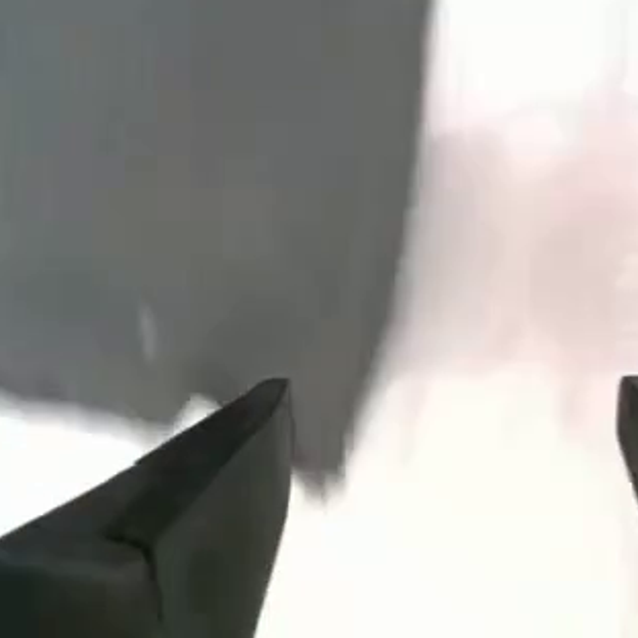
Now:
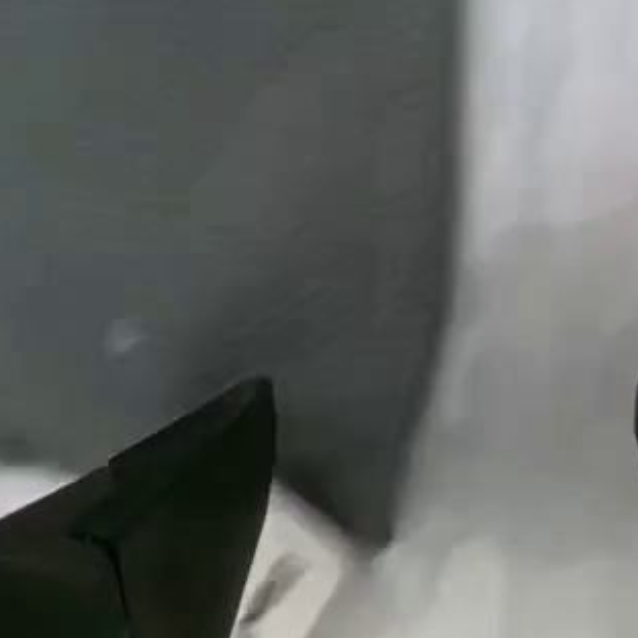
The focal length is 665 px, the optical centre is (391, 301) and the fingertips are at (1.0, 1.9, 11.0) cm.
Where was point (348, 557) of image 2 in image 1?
[306, 496]
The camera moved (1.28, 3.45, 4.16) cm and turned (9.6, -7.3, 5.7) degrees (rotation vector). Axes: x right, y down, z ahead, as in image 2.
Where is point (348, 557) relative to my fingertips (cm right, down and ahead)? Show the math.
Match in image 1: (306, 496)
Lens distortion: small
Corrected for the turn = (306, 496) rotated by (-9.6, 7.3, -5.7) degrees = (415, 627)
Shift in y = 627 − 557 = 70 px
Pixels from centre = 627 − 301 = 326 px
Depth = (focal length × move down − pixels from centre × move ahead) ÷ shift = (665 × 3.45 − 326 × 4.16) ÷ 70 = (2294.25 − 1356.16) ÷ 70 = 938.09 ÷ 70 = 13.4 cm
Right of the camera = (x − centre x) × depth ÷ focal length = (348 − 391) × 13.4 ÷ 665 = -0.9 cm
Down from the camera = (y − centre y) × depth ÷ focal length = (557 − 301) × 13.4 ÷ 665 = 5.2 cm
From the fingertips = (right, down, depth) − fingertips = (-0.9, 5.2, 13.4) − (1.0, 1.9, 11.0) = (-1.9, 3.3, 2.4) cm
Between the fingers? no
